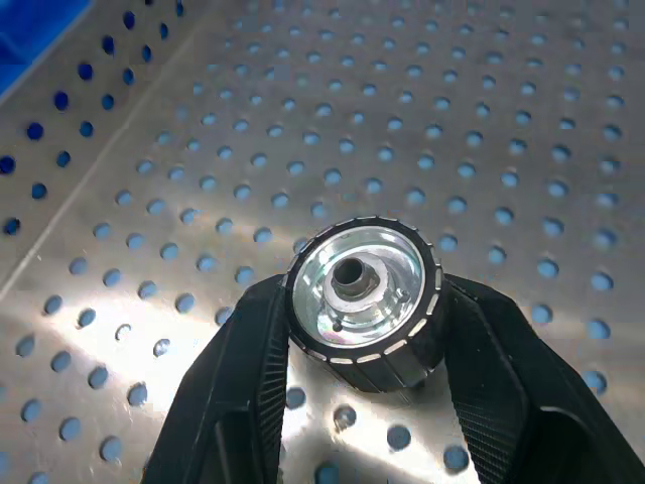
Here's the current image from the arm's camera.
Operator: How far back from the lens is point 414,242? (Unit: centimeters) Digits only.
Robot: 8.9
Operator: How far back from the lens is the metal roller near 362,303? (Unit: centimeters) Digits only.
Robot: 8.5
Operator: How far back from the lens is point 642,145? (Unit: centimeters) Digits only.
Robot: 15.1
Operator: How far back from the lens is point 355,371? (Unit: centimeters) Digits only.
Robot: 8.4
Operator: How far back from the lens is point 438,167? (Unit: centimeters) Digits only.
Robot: 15.4
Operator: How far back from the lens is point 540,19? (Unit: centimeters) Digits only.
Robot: 18.7
